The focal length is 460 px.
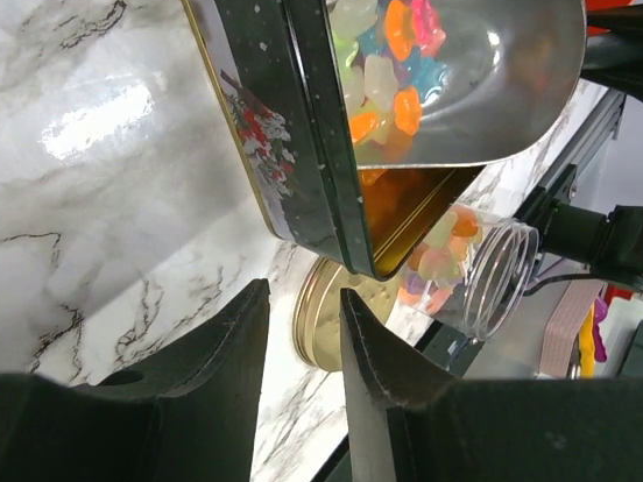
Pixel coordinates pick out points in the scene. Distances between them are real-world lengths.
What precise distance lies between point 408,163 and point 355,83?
0.043 meters

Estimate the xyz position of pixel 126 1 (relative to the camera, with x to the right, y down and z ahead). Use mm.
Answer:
(-53, -65, 123)

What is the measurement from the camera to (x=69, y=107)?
12.1 centimetres

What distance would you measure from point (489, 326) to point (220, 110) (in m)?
0.234

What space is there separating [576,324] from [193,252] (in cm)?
85.7

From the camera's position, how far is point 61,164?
12.4 cm

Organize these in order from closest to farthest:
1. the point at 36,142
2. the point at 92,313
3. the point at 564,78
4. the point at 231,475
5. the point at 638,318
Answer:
1. the point at 231,475
2. the point at 36,142
3. the point at 92,313
4. the point at 564,78
5. the point at 638,318

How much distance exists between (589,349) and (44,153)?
3.348 feet

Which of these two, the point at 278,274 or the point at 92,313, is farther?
the point at 278,274

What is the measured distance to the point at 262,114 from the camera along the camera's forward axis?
142 millimetres

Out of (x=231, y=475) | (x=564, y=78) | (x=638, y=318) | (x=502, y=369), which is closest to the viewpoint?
(x=231, y=475)

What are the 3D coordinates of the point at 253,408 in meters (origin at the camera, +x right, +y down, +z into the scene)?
(-0.018, 0.044, 0.120)

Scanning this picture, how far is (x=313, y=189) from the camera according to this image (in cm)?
14.7

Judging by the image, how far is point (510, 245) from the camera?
11.37 inches

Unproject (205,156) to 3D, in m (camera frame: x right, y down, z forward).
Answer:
(-0.041, -0.030, 0.159)

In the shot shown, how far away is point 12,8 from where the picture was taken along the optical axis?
4.14 inches

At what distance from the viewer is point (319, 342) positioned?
23.8 cm

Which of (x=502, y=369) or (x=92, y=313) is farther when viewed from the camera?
(x=502, y=369)

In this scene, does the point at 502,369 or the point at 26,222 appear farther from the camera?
the point at 502,369

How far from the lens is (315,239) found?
167mm

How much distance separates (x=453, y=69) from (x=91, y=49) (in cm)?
15.5

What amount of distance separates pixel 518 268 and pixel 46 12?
29.5 cm

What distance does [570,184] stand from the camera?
596 mm
